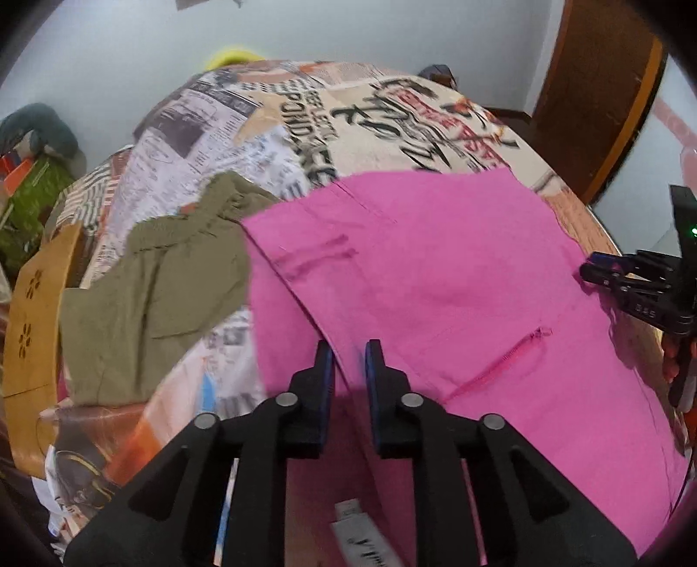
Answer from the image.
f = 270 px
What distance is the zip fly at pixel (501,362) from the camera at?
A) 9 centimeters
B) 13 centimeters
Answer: B
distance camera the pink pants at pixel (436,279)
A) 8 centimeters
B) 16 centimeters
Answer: B
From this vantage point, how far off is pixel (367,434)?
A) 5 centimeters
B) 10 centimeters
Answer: B
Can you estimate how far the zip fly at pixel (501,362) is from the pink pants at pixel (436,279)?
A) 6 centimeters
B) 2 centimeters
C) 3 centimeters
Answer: A
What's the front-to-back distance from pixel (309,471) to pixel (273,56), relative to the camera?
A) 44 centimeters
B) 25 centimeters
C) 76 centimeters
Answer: C
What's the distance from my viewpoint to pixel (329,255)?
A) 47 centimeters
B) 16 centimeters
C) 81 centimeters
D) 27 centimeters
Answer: B
